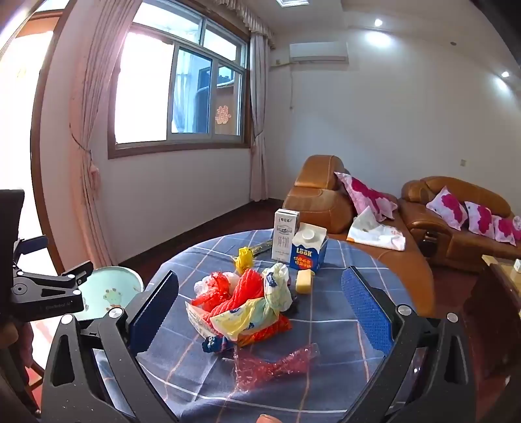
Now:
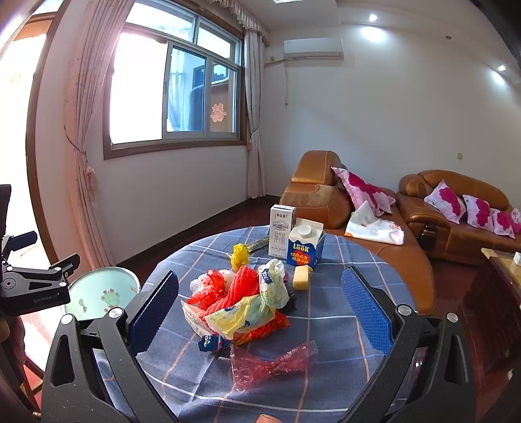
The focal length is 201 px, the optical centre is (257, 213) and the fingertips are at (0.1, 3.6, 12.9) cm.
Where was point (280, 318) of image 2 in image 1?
[283, 321]
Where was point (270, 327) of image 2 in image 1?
[273, 329]
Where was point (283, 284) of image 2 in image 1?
[286, 288]
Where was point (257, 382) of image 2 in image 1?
[259, 382]
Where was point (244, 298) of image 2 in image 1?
[248, 300]
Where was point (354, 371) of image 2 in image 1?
[355, 374]
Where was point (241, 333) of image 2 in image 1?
[245, 335]
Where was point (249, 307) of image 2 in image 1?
[254, 309]
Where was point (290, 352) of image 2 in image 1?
[293, 354]
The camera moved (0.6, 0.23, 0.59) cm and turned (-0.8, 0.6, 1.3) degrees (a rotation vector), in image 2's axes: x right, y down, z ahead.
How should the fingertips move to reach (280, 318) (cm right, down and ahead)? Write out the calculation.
Same point in image 1: (283, 321)
Lens distortion: too large to triangulate
Depth ≈ 27.7 cm
Right of the camera ≈ 3.5 cm
Down from the camera ≈ 16.1 cm
Offset = (right, down, depth) - fingertips = (3.5, 16.1, 27.7) - (0.1, 3.6, 12.9) = (3.4, 12.5, 14.8) cm
Would the fingertips close on that exact spot? no
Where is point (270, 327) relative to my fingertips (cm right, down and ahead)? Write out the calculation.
Same point in image 1: (273, 329)
Lens distortion: too large to triangulate
Depth ≈ 26.7 cm
Right of the camera ≈ 1.8 cm
Down from the camera ≈ 17.1 cm
Offset = (right, down, depth) - fingertips = (1.8, 17.1, 26.7) - (0.1, 3.6, 12.9) = (1.7, 13.5, 13.8) cm
Would the fingertips close on that exact spot? no
